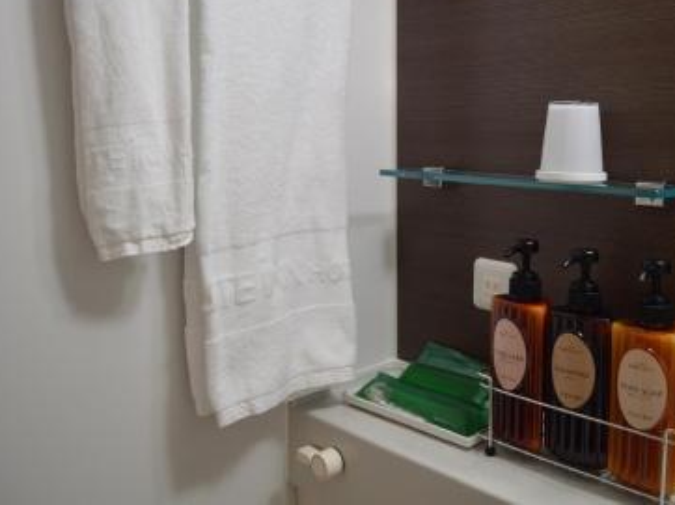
How far off is the white paper cup at 573,144 from whoever took this picture? Report lengths in centimetres. Use a full sentence.
The white paper cup at 573,144 sits 94.8 cm from the camera.

What's the biggest dimension of the white paper cup at 573,144? Report lengths in centimetres. Use a full sentence.
Tip to tip, the white paper cup at 573,144 measures about 8.1 cm.

Looking at this photo, is the green packet at 426,405 or the bottle label at 642,390 farther from where the picture was taken? Use a full sentence.
Comparing how far the green packet at 426,405 and the bottle label at 642,390 are from the camera, the farther is the green packet.

